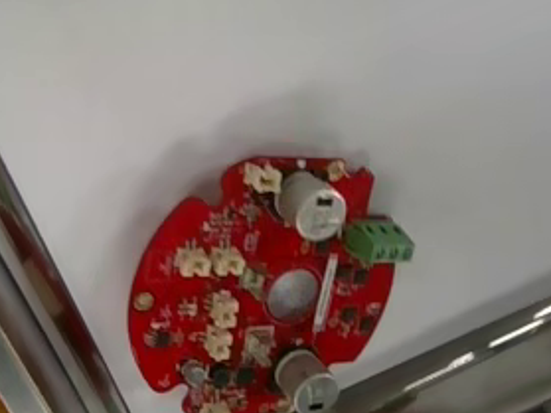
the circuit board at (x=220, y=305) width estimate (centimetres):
8.9
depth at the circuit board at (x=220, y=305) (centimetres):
23.2
